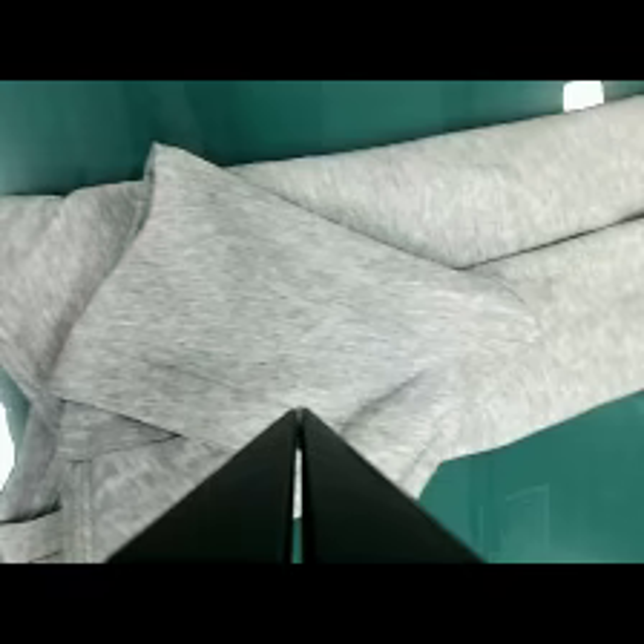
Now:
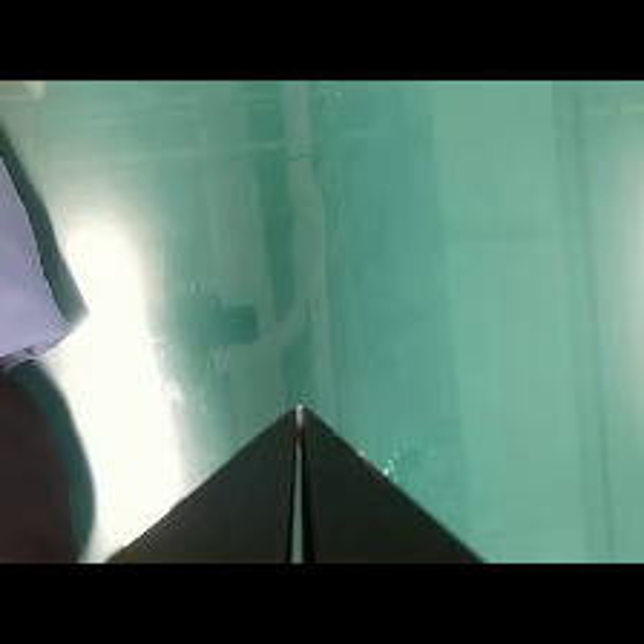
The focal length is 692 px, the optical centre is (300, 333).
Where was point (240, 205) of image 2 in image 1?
out of view
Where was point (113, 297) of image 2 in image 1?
out of view
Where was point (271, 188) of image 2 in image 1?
out of view
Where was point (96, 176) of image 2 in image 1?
out of view
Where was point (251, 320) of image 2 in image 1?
out of view
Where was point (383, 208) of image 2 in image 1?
out of view
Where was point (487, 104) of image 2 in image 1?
out of view
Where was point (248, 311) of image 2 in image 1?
out of view
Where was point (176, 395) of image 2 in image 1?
out of view
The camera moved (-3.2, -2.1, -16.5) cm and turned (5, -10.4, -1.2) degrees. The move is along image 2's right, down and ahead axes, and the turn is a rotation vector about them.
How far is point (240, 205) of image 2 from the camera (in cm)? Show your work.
Same point in image 1: out of view, so can't triangulate
Estimated depth ≈ 40.3 cm
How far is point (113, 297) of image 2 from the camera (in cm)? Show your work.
Same point in image 1: out of view, so can't triangulate
Estimated depth ≈ 39.8 cm
